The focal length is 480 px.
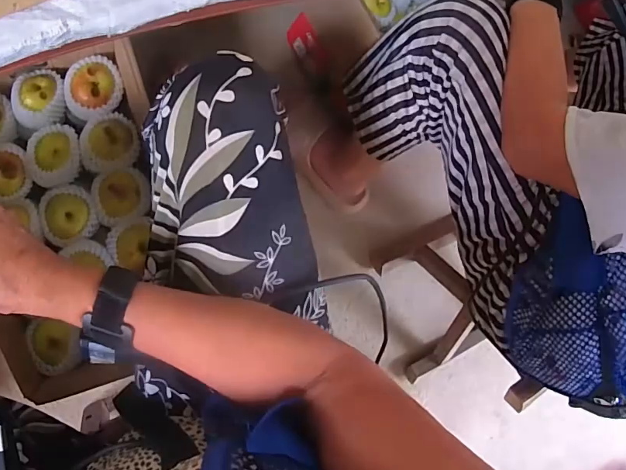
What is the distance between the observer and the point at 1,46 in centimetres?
30.9

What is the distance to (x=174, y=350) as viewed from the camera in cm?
30.9

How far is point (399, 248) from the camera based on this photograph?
0.860 m

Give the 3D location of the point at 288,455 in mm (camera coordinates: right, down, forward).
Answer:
(-13, 135, 268)

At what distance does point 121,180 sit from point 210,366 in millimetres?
357

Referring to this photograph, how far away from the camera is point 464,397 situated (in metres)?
0.932

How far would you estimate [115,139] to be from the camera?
561mm

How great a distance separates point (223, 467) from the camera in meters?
0.256

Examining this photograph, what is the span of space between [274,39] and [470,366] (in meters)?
0.767

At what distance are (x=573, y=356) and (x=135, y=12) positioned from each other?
58.1 centimetres

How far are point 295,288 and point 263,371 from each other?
73 mm

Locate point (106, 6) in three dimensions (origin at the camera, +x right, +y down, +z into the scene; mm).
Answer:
(-174, -190, 339)

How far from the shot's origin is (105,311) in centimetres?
28.3

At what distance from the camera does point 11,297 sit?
10.63 inches

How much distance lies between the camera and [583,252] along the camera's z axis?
0.456 metres

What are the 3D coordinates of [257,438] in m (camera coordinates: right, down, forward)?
(-0.032, 0.124, 0.270)
